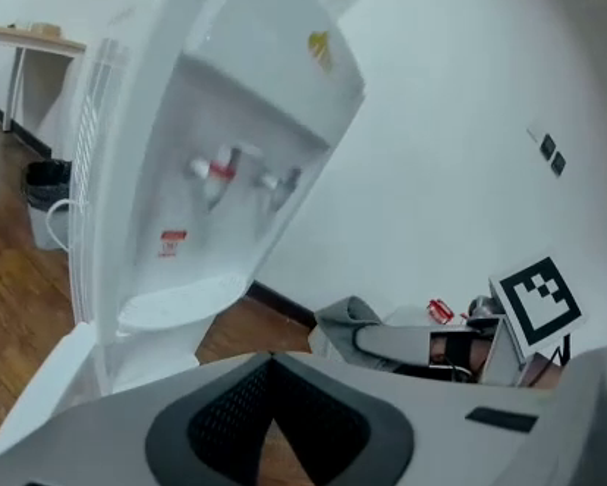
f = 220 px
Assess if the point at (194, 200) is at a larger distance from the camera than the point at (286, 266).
No
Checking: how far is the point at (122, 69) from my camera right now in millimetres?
90 mm
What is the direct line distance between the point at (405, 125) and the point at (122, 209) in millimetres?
841 mm
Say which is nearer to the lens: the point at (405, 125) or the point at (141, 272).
The point at (141, 272)
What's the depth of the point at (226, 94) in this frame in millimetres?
145 mm
